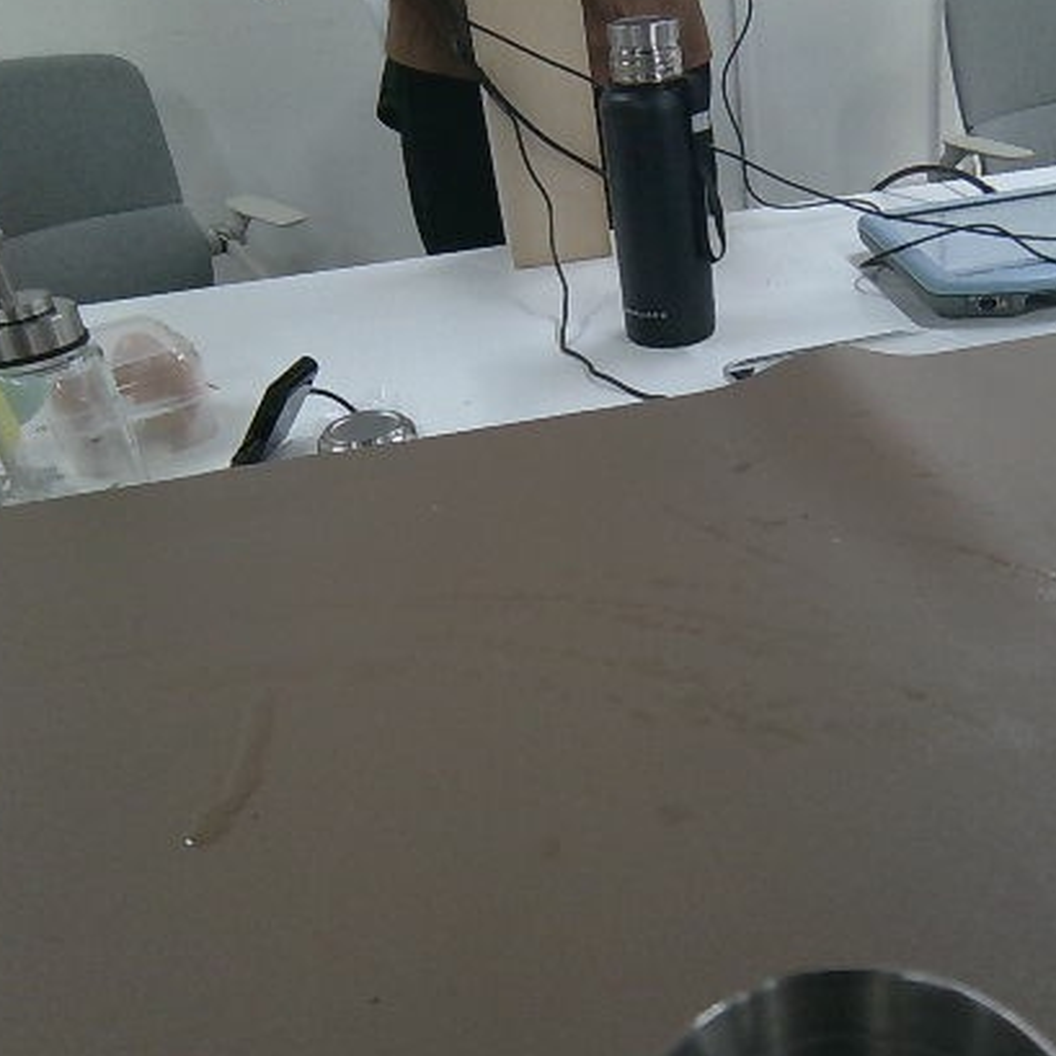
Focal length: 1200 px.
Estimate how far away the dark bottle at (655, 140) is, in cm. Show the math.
Actual span: about 22.5 cm
Opposite edges: (642, 19), (677, 345)
Span in pixels = sqrt((677 - 642)^2 + (345 - 19)^2) = 328 px
Distance from the camera = focal length * actual span / span in pixels = 1200 * 22.5 / 328 = 82.3 cm
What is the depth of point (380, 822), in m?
0.327
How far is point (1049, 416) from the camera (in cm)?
51.2
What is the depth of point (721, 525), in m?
0.455
